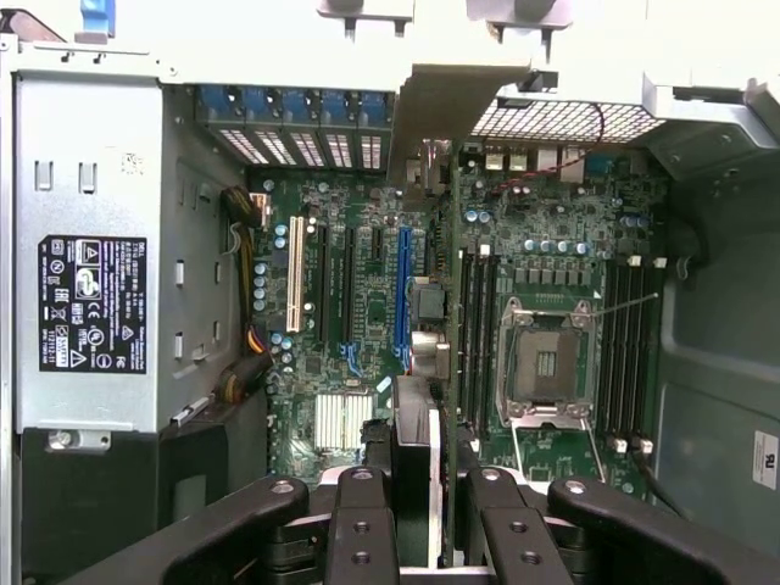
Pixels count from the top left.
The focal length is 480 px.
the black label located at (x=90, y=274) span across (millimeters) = 49
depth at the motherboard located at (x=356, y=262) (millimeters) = 370
